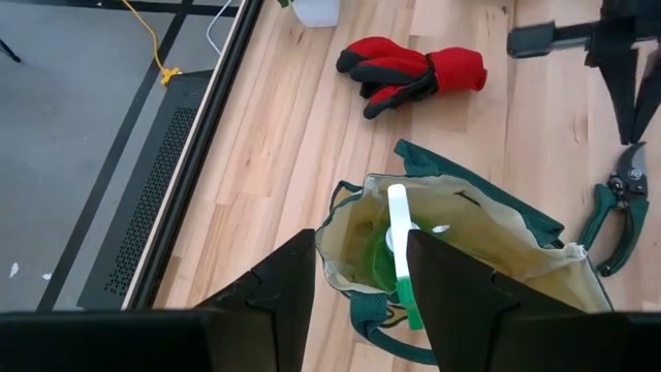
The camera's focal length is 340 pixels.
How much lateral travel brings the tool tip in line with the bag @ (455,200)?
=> Right 8.1 centimetres.
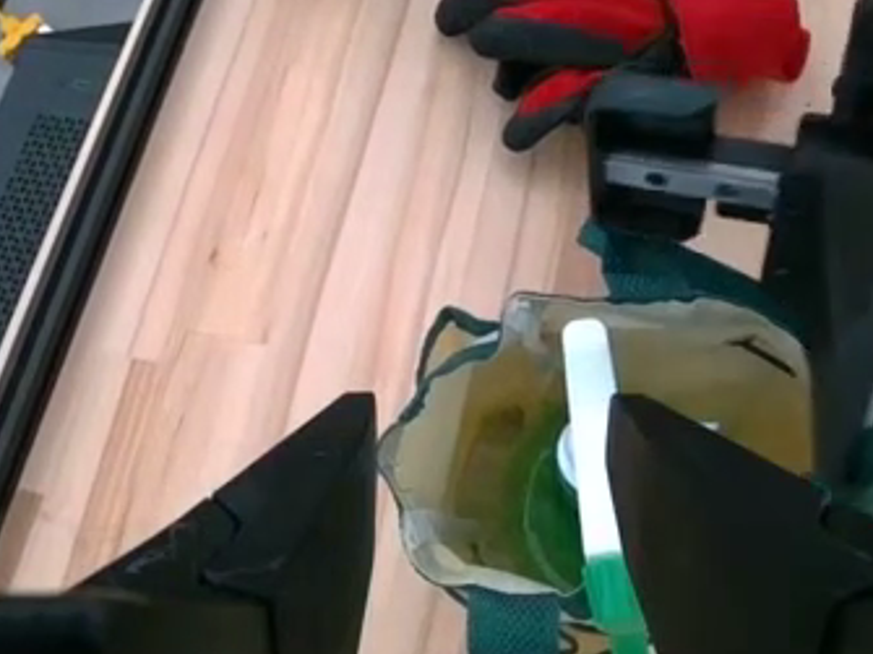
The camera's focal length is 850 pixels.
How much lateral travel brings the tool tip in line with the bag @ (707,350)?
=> Right 7.8 centimetres.
